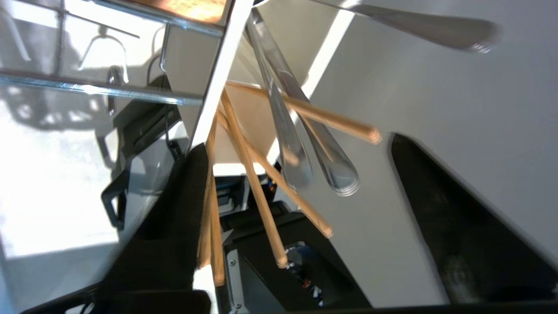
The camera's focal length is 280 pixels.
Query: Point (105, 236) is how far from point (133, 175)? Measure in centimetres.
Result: The distance is about 58.7 centimetres.
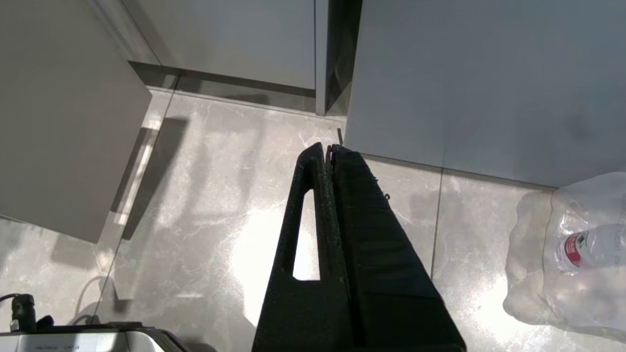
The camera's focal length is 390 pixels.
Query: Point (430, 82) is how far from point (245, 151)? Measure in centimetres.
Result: The distance is about 35.3 centimetres.
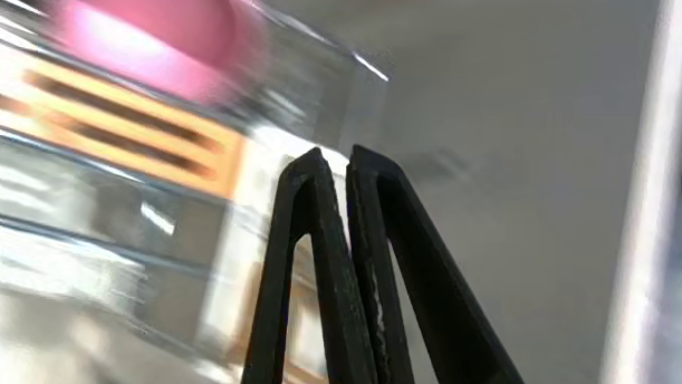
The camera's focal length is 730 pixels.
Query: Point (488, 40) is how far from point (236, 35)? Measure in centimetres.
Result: The distance is about 18.3 centimetres.
